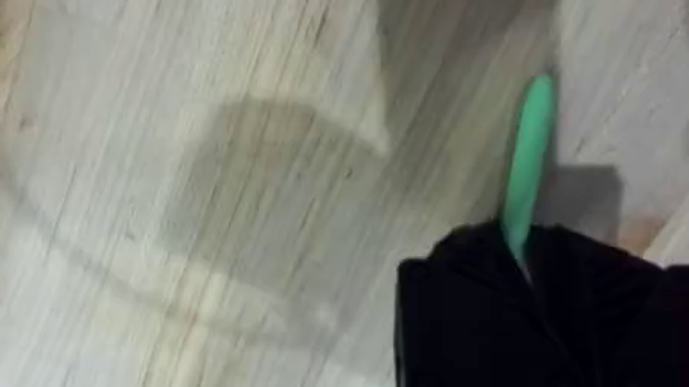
the spot at pixel x=637, y=20 to the green pen at x=526, y=162 straight line:
5.8 cm
viewer distance to the spot at pixel x=371, y=279:
21.3 cm
depth reading for the spot at pixel x=3, y=26:
18.2 cm
camera-to-green pen at x=526, y=162 distance:
18.7 cm
